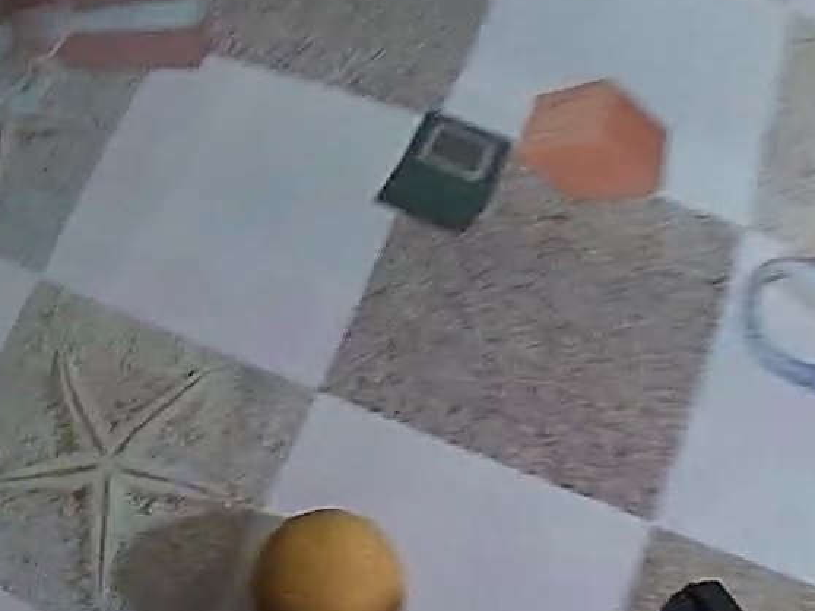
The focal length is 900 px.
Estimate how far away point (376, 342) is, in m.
0.171
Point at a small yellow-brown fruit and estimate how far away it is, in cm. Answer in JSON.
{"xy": [326, 588], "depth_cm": 13.7}
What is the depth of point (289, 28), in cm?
19.8
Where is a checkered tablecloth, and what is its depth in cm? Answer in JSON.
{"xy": [440, 208], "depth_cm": 17.8}
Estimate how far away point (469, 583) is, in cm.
15.4
